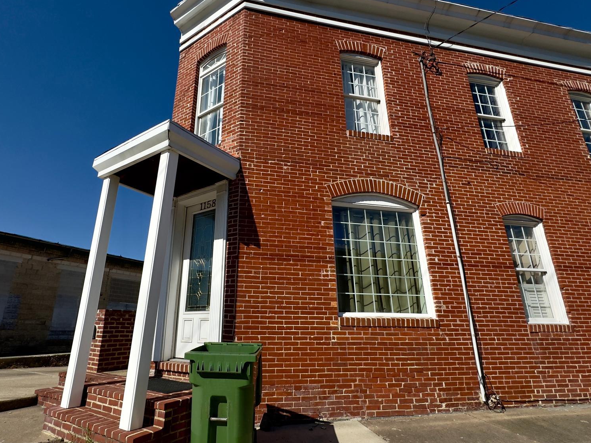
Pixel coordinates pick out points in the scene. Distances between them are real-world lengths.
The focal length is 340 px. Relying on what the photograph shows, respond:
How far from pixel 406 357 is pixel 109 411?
402 cm

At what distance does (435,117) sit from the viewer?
6906 mm

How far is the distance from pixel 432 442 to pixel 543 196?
211 inches

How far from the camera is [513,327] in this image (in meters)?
5.83

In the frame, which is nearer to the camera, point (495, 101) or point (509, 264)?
point (509, 264)

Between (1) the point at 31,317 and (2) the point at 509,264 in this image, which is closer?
(2) the point at 509,264

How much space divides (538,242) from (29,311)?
55.5ft

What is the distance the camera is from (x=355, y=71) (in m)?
7.04

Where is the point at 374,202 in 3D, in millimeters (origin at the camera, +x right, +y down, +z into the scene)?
(1296, -330, 5847)

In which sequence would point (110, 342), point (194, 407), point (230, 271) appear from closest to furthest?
point (194, 407), point (230, 271), point (110, 342)

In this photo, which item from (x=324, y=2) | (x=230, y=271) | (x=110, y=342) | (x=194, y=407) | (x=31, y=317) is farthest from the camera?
(x=31, y=317)

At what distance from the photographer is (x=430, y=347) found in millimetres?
5287

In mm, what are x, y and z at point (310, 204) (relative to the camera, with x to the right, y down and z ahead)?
(213, -274, 5426)

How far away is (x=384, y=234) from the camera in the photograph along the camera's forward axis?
19.0ft

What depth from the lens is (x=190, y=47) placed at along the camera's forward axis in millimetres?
7085

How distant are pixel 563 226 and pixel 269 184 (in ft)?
18.8

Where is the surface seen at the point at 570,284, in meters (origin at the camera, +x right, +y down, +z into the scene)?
(4.84, 1.12, 6.50)

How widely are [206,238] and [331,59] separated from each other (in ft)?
13.9

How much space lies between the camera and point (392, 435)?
408 centimetres

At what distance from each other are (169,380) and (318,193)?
141 inches

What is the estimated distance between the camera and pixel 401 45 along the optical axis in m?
7.32

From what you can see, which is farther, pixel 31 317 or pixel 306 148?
pixel 31 317

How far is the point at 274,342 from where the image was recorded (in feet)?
15.1
